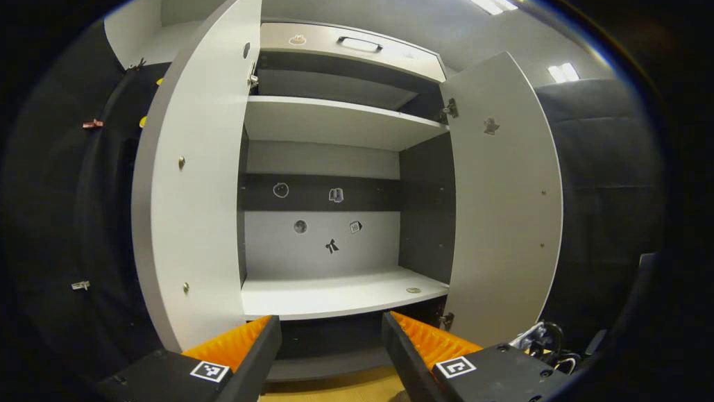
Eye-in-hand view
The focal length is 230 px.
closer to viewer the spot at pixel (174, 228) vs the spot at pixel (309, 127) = The spot at pixel (174, 228).
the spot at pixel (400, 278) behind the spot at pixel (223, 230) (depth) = 34 cm.
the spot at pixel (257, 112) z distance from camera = 42 cm.
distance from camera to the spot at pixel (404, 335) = 11 cm.
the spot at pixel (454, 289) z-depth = 45 cm.
